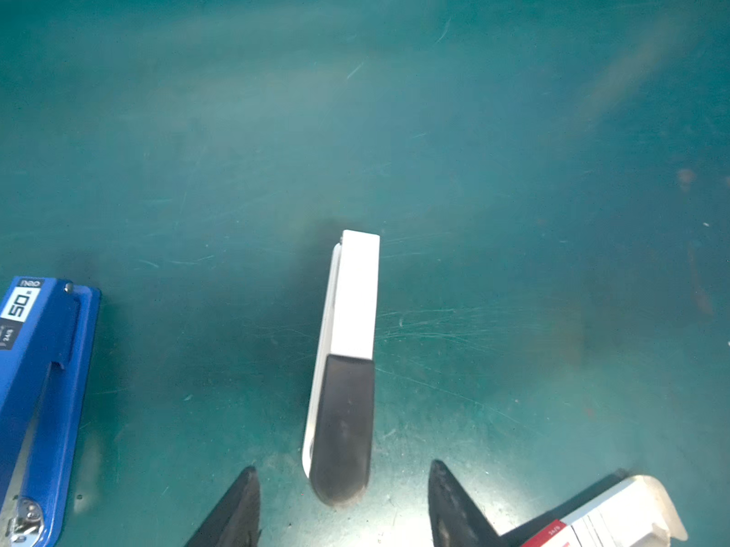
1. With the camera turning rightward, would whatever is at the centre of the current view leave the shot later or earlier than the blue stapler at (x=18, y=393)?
Later
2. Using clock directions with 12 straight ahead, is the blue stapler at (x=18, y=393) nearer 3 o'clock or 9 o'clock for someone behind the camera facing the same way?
9 o'clock
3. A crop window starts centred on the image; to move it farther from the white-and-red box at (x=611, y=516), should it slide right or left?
Left
